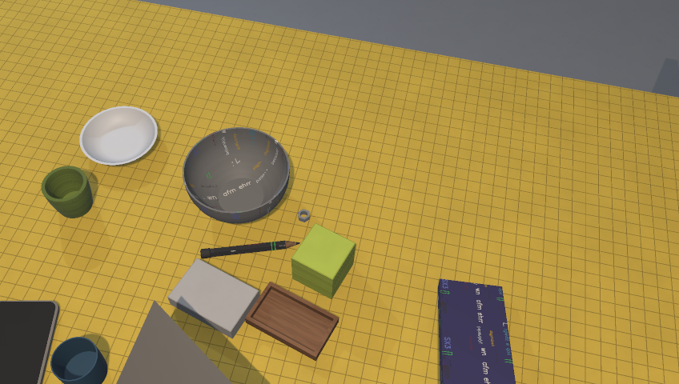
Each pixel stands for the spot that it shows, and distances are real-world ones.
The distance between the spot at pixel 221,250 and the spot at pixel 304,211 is 10.6 cm.
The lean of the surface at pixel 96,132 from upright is 52 deg.
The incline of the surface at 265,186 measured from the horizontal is 36 deg.
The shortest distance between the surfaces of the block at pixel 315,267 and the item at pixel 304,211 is 3.2 cm.
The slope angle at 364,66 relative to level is 0 deg.
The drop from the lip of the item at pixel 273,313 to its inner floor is 0.8 cm.
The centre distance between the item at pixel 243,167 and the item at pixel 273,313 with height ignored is 17.0 cm.
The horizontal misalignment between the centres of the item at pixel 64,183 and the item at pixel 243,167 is 19.2 cm.
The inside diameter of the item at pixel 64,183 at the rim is 4.1 cm.
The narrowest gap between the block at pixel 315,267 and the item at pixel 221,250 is 1.4 cm.
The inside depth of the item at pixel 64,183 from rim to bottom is 3.9 cm.
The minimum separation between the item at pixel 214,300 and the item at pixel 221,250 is 0.8 cm.
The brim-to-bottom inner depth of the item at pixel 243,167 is 5.6 cm.
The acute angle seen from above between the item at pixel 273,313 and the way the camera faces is 65 deg.
